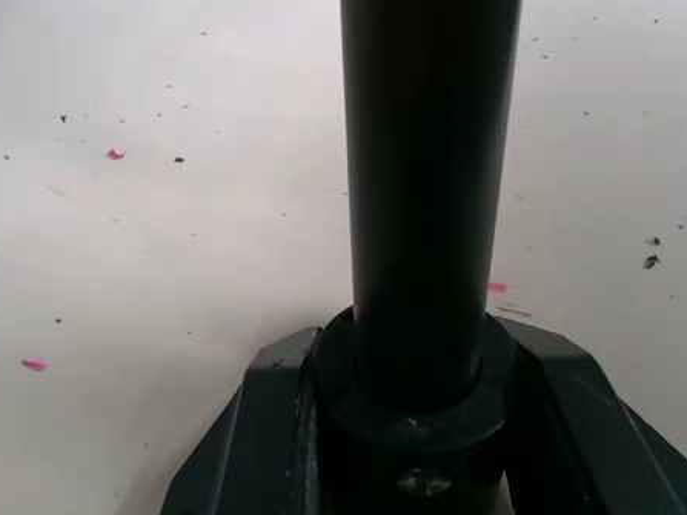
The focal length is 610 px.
I want to know how far the point at [215, 219] is from the camera. In cm, please. Just the number. 15
Please tell me the depth of the point at [346, 400] as seen from the camera. In cm, please. Just the number. 7
The point at [294, 420] is how far from the camera? In cm, please. Just the number. 7
the point at [388, 299] further than 4 cm from cam Yes.
Is the point at [295, 475] nearer the camera than the point at [666, 6], or is it the reverse? point at [295, 475]
What's the distance from my viewpoint to the point at [441, 486]? In cm, please. Just the number. 7
Could you tell me how far apart the point at [346, 400] and the point at [666, 6] really are? In cm, please. Just the number. 25
